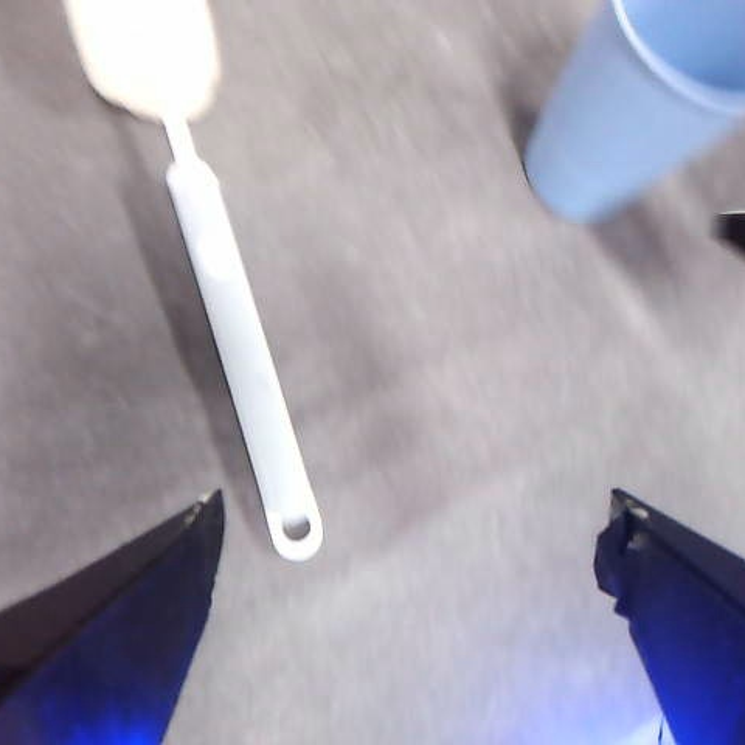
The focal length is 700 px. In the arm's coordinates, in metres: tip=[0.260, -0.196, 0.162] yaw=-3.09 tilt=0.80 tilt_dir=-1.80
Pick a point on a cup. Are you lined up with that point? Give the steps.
Cup: at (663, 76)
Going straight down, the gripper lands at: (308, 598)
Gap right in the picture: about 0.109 m
Gap up in the picture: about 0.178 m
Picture right, in the arm's axes = (cos(yaw), sin(yaw)) = (cos(-3.09), sin(-3.09)) = (-0.999, -0.052)
Picture up, in the arm's axes = (-sin(yaw), cos(yaw)) = (0.052, -0.999)
Move = gap right * picture right + gap up * picture up = 0.109 * (-0.999, -0.052) + 0.178 * (0.052, -0.999) = (-0.100, -0.183) m
New position = tip + move = (0.260, -0.196) + (-0.100, -0.183) = (0.160, -0.379) m
Distance to move = sqrt((-0.100)^2 + (-0.183)^2) = 0.209 m
Lined up (within 0.02 m)? 0.209 >= 0.02, so no
